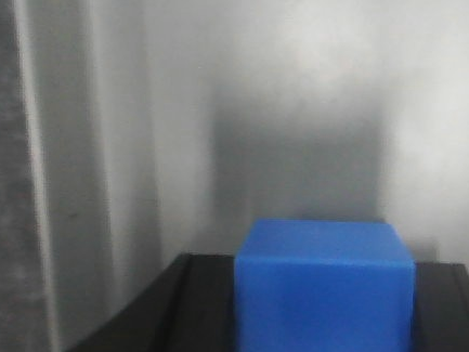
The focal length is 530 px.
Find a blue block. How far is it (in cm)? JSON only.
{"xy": [325, 287], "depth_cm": 9.8}
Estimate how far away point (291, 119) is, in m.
0.13
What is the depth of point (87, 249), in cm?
13.4
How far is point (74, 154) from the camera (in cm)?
13.2
